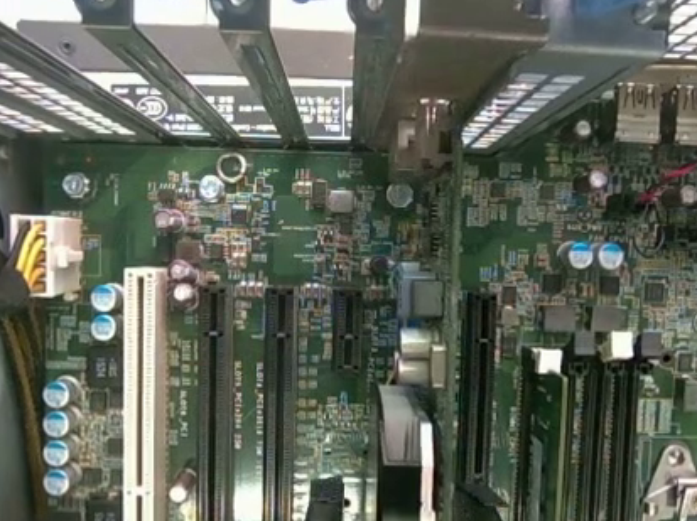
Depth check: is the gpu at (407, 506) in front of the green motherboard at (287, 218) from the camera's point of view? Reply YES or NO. YES
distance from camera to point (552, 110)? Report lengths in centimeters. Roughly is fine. 14
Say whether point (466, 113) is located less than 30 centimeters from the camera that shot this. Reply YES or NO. YES
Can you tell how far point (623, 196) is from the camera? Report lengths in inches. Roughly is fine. 8
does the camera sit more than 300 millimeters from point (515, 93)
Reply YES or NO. NO
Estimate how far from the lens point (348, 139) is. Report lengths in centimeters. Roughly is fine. 20
